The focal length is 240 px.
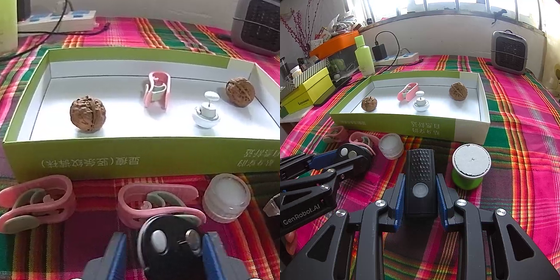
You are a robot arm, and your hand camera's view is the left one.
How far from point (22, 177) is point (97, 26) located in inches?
14.59

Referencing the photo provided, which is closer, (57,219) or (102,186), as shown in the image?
(57,219)

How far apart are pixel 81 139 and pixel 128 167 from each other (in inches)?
1.42

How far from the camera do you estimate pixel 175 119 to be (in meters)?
0.208

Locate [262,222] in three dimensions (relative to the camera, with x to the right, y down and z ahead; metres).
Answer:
(0.081, 0.053, 0.137)

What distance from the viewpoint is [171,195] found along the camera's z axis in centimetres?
13.3

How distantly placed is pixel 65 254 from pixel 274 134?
0.211m

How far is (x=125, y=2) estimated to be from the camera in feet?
1.793

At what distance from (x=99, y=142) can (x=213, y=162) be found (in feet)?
0.249

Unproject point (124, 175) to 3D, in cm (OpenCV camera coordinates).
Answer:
(-1.0, 2.2, 15.1)

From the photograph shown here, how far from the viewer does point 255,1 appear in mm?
360

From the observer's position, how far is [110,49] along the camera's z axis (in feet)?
0.776

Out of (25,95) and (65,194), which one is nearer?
(65,194)

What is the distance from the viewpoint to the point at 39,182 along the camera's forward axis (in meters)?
0.127

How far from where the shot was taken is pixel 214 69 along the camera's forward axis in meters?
0.265

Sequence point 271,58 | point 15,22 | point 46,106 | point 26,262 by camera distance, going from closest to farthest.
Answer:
point 26,262 → point 46,106 → point 15,22 → point 271,58

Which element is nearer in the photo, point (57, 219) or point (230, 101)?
point (57, 219)

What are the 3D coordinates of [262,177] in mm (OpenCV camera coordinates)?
(95, 27, 168)

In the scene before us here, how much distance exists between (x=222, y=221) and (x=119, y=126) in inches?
4.27

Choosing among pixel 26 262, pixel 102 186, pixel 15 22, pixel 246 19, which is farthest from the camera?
pixel 246 19

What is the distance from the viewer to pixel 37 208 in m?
0.115

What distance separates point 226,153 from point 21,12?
438 millimetres

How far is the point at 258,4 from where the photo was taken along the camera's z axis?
1.187 ft
